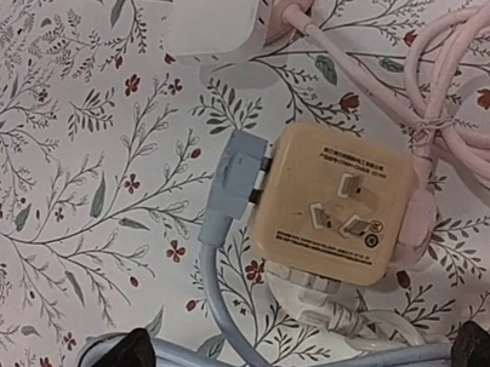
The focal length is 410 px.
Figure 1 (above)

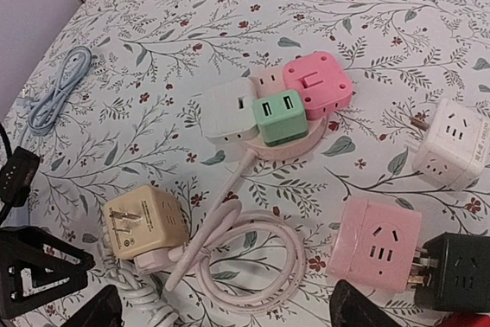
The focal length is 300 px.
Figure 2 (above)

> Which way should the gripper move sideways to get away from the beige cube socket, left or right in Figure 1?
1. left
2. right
1
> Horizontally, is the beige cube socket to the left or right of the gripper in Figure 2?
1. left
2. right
1
